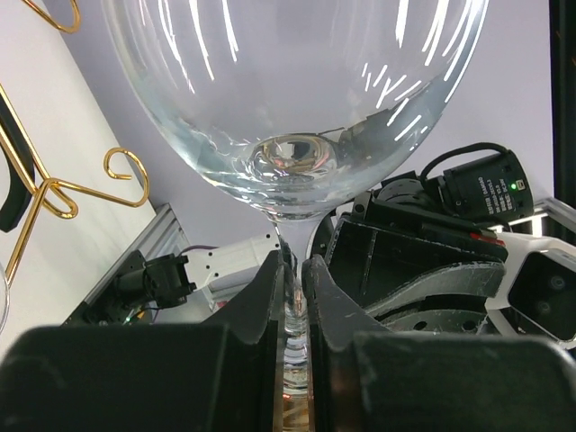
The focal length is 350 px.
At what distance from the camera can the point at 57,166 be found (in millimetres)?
575

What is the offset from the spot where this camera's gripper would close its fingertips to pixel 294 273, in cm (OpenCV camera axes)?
(0.0, 0.1, -2.5)

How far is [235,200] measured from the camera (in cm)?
89.3

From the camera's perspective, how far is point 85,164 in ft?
2.106

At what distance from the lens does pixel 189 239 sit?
953 millimetres

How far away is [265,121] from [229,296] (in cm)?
92.1

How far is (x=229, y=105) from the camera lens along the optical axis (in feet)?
0.308

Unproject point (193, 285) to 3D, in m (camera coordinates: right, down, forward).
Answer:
(-0.166, 0.115, 0.584)

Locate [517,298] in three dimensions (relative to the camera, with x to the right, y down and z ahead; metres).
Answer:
(0.142, 0.052, 0.219)

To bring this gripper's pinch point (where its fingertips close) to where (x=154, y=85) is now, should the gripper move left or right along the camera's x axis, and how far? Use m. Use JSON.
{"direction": "left", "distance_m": 0.038}

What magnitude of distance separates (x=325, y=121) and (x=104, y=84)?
84.2cm

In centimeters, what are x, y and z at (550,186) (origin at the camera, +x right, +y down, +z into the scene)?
(60.8, -7.0, 82.0)

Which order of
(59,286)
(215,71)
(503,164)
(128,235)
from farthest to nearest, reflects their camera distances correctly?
1. (128,235)
2. (59,286)
3. (503,164)
4. (215,71)

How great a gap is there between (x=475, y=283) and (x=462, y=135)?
67.1 cm

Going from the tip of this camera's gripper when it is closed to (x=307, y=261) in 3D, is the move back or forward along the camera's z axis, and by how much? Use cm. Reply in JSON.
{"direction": "back", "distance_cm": 2.6}

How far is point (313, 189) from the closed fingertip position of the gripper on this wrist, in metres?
0.056

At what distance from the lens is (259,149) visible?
0.098m

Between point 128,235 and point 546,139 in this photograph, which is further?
point 546,139

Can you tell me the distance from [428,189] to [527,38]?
0.633m

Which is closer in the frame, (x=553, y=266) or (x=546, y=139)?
(x=553, y=266)

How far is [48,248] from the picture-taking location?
51.5cm

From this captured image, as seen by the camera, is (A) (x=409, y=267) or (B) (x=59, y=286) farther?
(B) (x=59, y=286)

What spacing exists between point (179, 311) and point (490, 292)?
0.733 m

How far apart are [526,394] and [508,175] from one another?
27.7 centimetres

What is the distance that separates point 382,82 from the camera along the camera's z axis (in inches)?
3.59

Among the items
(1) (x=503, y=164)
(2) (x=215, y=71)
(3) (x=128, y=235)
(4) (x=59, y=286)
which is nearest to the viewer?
(2) (x=215, y=71)

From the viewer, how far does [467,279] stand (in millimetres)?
196
